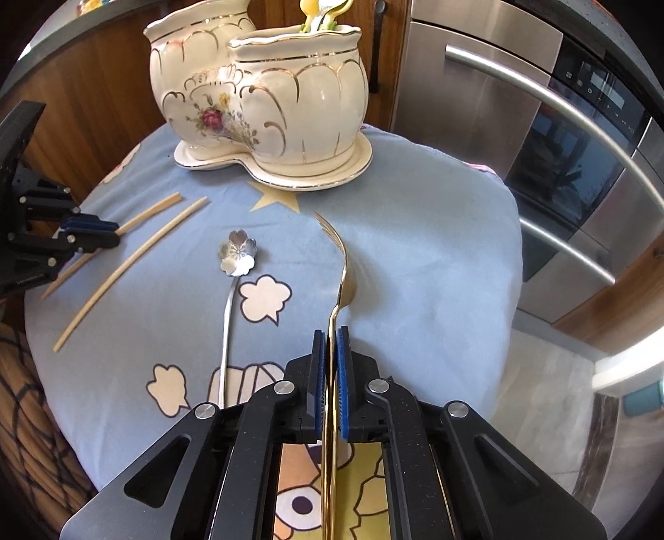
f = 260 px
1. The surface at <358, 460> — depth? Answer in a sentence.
I'd estimate 9.7 cm.
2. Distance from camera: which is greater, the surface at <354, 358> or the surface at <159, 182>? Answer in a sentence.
I'd go with the surface at <159, 182>.
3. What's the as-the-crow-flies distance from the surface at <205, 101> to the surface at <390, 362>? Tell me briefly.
Straight line: 19.7 cm.
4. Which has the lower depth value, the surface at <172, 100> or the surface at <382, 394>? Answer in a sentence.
That would be the surface at <382, 394>.
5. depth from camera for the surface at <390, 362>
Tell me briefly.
Maybe 12.3 cm.
